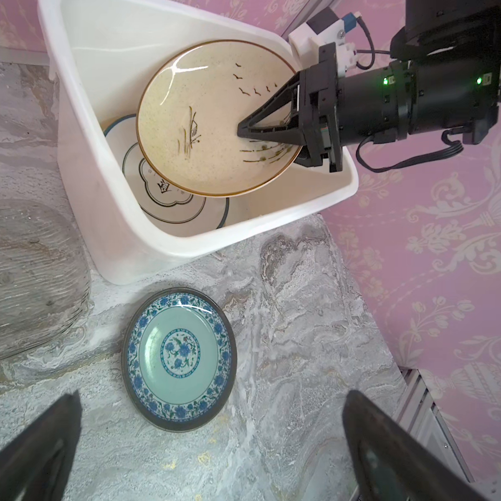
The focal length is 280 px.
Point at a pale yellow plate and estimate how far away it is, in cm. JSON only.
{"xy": [216, 80], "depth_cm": 32.1}
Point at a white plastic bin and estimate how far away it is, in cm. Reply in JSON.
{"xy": [111, 40], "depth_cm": 27.3}
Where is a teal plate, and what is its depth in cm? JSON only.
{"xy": [178, 353], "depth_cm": 34.8}
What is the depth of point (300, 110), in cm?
25.4
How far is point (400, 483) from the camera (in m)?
0.07
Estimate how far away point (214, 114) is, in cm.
32.0
